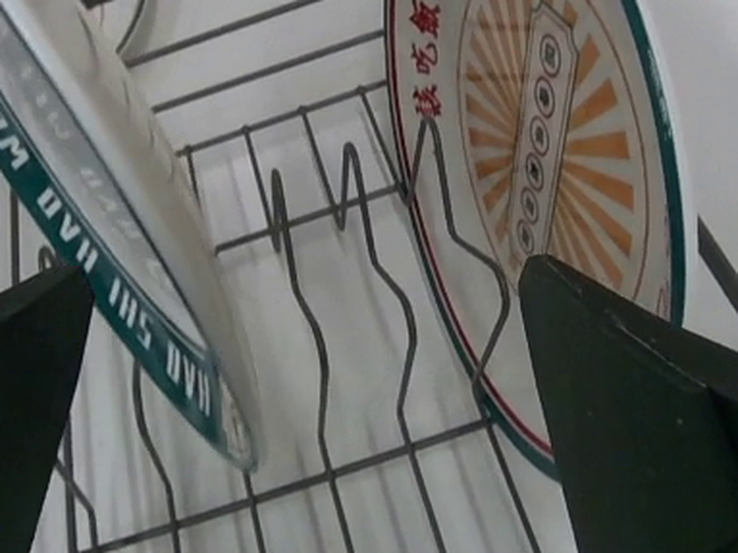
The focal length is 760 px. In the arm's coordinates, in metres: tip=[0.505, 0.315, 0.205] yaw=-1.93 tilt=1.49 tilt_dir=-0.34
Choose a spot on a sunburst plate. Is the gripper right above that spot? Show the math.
Sunburst plate: pixel (540, 116)
Going straight down, the gripper lands at: (387, 488)
Error right in the picture ~ 0.061 m
Error up in the picture ~ 0.079 m
Picture right, in the arm's axes = (cos(yaw), sin(yaw)) = (cos(-1.93), sin(-1.93)) = (-0.352, -0.936)
Picture up, in the arm's axes = (-sin(yaw), cos(yaw)) = (0.936, -0.352)
Move = error right * picture right + error up * picture up = 0.061 * (-0.352, -0.936) + 0.079 * (0.936, -0.352) = (0.052, -0.085) m
Target = tip + move = (0.505, 0.315) + (0.052, -0.085) = (0.557, 0.230) m
Length of the move = sqrt(0.052**2 + (-0.085)**2) = 0.100 m
Lined up (within 0.02 m)? 0.100 >= 0.02, so no
